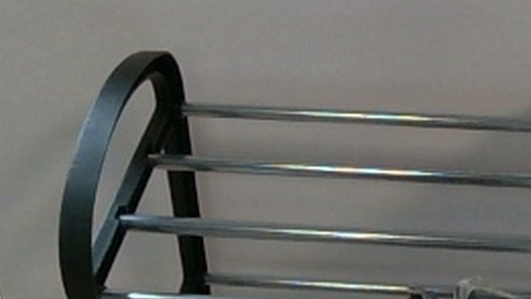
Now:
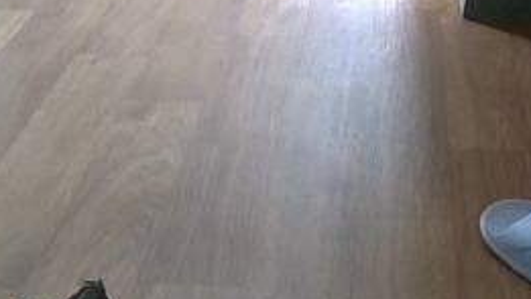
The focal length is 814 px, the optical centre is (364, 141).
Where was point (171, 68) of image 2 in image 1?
hidden
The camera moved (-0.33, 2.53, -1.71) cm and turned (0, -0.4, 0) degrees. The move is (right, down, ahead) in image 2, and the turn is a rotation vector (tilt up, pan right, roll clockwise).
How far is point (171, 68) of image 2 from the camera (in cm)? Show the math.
Same point in image 1: hidden, so can't triangulate
Depth ≈ 117.8 cm
